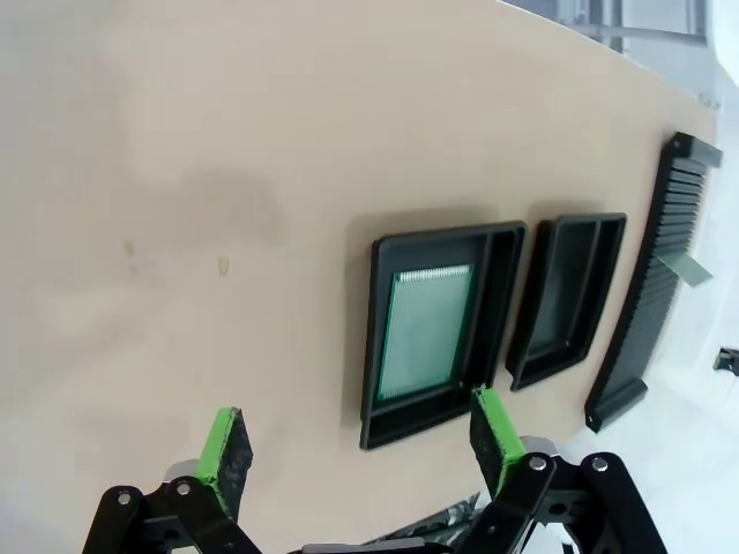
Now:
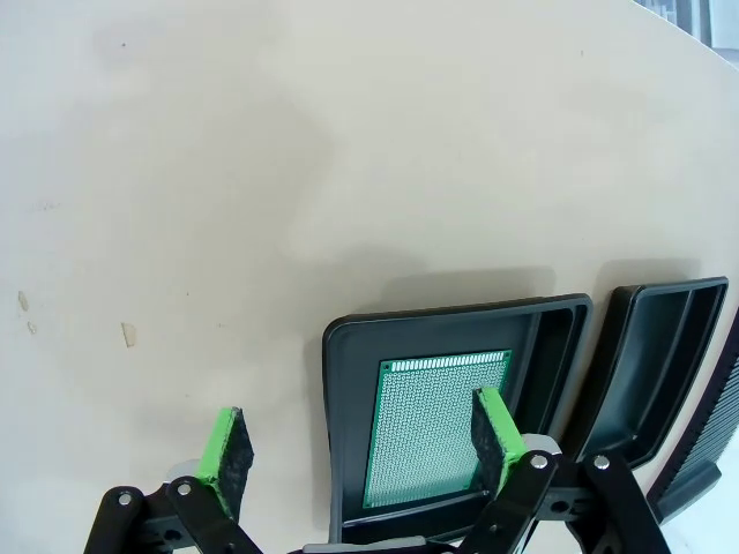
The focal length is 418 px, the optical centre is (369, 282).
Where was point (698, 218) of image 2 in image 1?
[599, 171]
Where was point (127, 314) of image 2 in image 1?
[222, 250]
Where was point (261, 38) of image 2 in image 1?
[325, 56]
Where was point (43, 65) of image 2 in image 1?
[161, 59]
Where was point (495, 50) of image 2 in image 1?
[462, 65]
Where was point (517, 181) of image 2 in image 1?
[474, 149]
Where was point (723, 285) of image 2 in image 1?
[623, 219]
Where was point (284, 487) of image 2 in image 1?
[323, 387]
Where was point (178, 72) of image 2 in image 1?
[271, 75]
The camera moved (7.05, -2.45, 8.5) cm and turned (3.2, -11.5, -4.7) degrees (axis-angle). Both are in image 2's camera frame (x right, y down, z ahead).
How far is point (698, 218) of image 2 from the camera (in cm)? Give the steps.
Match in image 1: (599, 171)
Lens distortion: too large to triangulate
Estimated depth: about 24.3 cm
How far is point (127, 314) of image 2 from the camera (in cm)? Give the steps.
Match in image 1: (222, 250)
Lens distortion: too large to triangulate
Estimated depth: about 16.3 cm
